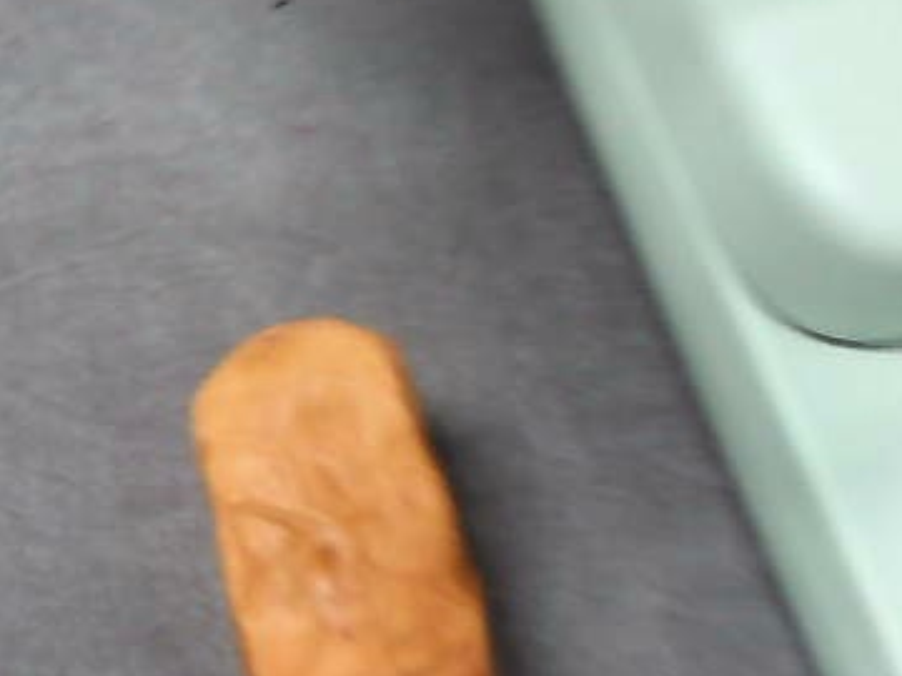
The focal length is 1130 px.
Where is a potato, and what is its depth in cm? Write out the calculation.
Position in the image: (344, 552)
Edges: (223, 580), (460, 526)
Apparent size = √((460 - 223)² + (580 - 526)²) = 243 px
Real size ≈ 4.6 cm
Distance = focal length · real size / apparent size = 1130 · 4.6 / 243 = 21.4 cm
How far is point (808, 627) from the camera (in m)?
0.224
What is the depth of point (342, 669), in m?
0.204
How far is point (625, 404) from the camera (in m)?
0.275
